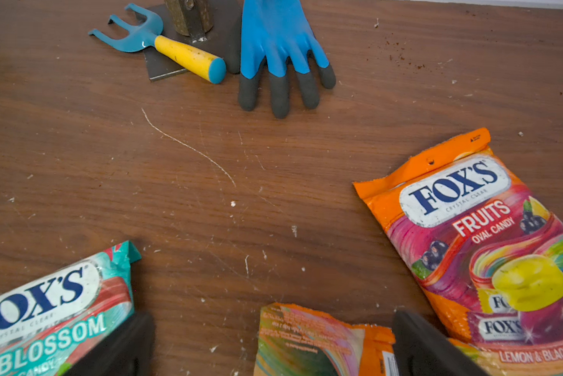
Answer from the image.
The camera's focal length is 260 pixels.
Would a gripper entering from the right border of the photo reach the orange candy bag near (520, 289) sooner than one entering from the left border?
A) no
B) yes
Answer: B
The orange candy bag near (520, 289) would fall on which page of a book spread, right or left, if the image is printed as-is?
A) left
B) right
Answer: B
